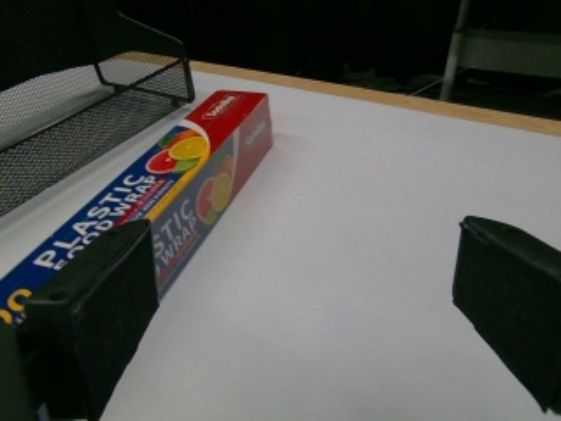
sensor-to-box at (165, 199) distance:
23.2 cm
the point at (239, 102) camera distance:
33.1 cm
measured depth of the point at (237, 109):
32.1 cm
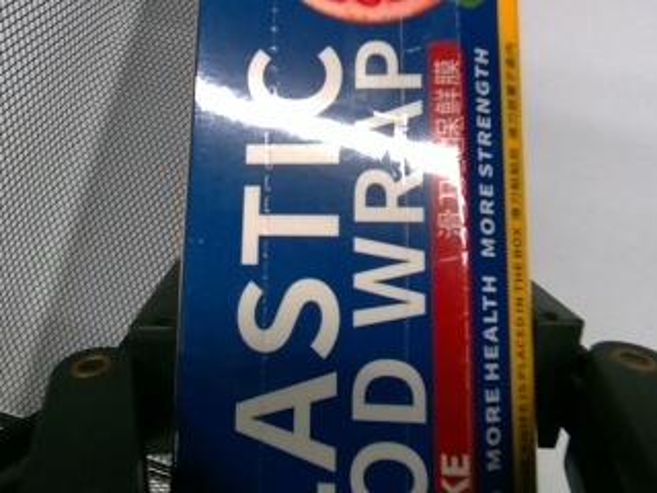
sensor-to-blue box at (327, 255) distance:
6.8 cm
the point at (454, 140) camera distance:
6.9 cm
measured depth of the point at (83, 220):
23.5 cm
